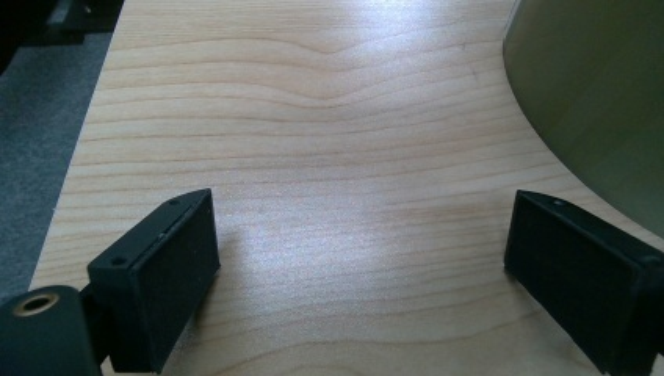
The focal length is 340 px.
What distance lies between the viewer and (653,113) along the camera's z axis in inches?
3.37

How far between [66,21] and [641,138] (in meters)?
1.543

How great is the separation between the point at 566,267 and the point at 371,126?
75 millimetres

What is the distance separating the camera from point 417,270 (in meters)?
0.101

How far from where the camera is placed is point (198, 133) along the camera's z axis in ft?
0.401

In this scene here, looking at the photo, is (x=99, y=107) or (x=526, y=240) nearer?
(x=526, y=240)

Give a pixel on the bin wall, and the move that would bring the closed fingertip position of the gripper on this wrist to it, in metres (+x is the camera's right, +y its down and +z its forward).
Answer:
[603, 102], offset (0.068, -0.032, -0.018)

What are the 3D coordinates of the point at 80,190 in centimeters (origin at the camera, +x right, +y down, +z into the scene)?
(-8.3, 0.1, 11.2)

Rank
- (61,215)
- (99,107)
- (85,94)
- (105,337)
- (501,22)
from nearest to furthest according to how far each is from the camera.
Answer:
(105,337) → (61,215) → (99,107) → (501,22) → (85,94)

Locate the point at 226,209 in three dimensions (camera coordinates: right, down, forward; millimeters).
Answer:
(-34, 7, 109)

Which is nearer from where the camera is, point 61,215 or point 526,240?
point 526,240

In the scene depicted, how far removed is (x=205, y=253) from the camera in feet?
0.269

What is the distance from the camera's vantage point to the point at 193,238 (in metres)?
0.076

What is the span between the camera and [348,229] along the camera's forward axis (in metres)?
0.106

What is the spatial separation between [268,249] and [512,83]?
0.111 metres

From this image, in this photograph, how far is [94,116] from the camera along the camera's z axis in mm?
126

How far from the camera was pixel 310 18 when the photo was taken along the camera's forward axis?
153mm
